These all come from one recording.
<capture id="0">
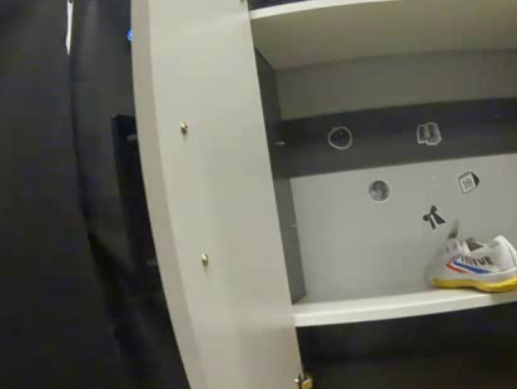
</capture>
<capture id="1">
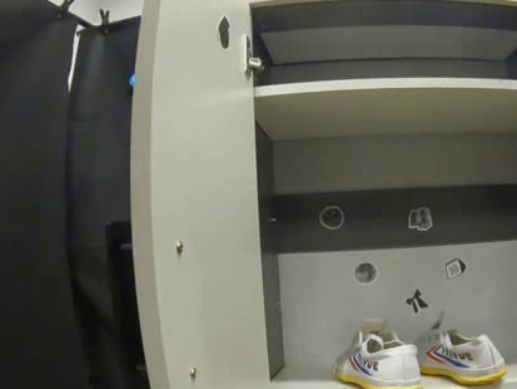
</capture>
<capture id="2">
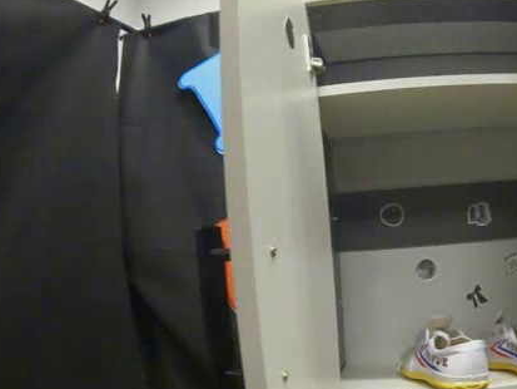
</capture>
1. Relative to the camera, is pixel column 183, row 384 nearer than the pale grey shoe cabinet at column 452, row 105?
no
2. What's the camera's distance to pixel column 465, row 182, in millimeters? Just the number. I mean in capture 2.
634
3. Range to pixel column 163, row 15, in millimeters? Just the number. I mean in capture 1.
242
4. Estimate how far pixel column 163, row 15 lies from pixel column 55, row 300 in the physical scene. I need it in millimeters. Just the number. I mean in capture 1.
854
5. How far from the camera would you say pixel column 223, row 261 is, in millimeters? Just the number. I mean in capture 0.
285
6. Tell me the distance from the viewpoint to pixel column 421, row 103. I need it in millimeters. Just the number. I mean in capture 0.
647
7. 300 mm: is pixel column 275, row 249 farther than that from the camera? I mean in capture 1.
yes
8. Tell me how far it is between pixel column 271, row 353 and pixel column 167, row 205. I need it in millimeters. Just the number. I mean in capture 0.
219
